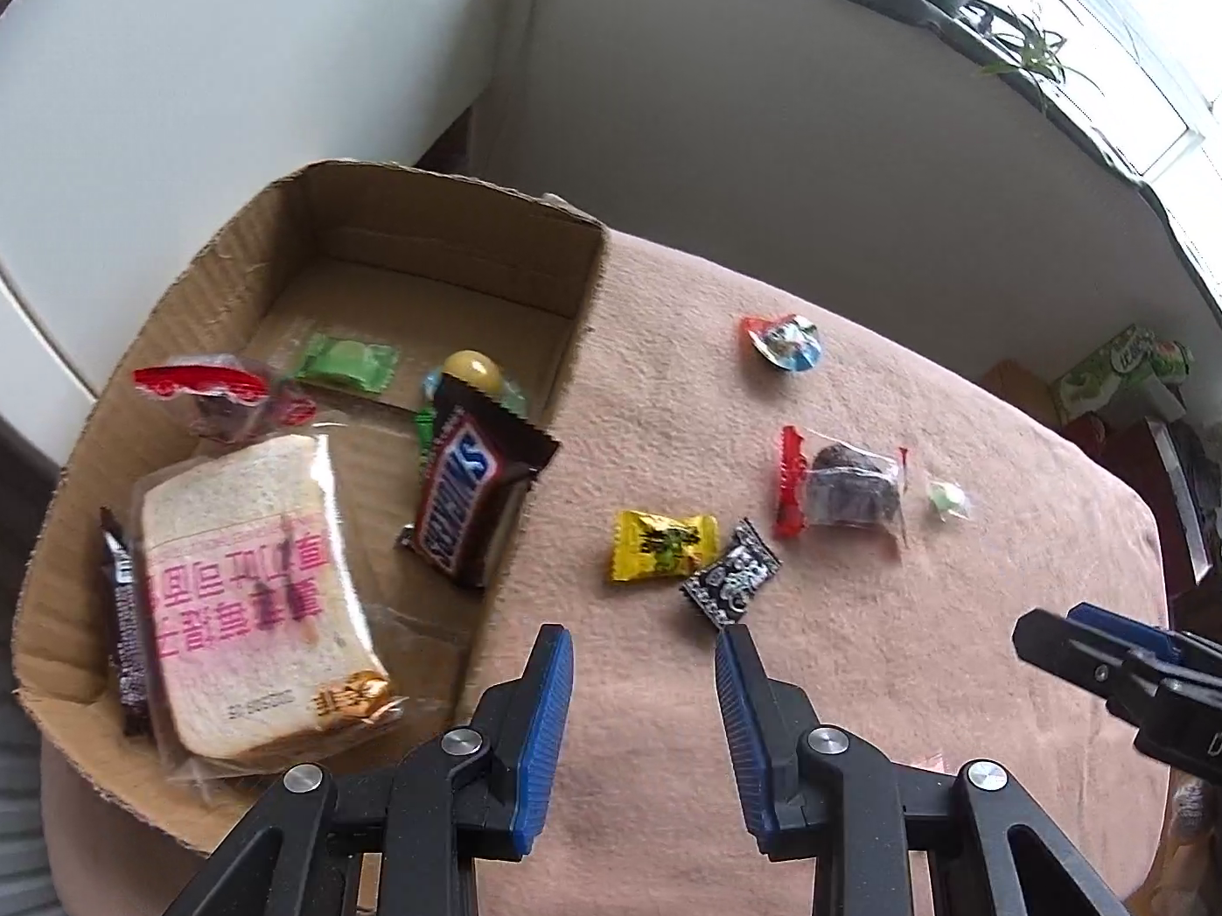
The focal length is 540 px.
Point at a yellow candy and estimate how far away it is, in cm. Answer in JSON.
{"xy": [659, 543], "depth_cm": 21.8}
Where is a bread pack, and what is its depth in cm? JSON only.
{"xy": [244, 583], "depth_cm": 13.6}
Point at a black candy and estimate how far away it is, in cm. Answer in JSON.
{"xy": [732, 579], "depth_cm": 21.9}
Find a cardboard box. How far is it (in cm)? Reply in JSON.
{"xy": [445, 209], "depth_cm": 20.6}
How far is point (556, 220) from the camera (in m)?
0.20
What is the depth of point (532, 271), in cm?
23.1
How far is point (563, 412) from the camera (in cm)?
23.9
